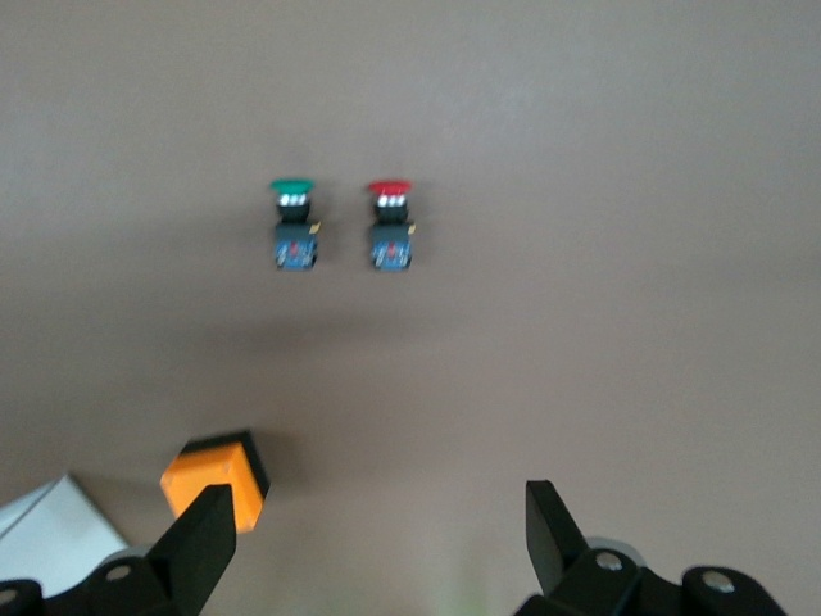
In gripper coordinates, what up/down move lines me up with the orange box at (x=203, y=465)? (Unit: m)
Down: 0.127 meters

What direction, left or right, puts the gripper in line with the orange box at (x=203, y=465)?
Left

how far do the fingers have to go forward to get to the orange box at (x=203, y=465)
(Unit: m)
0.306 meters

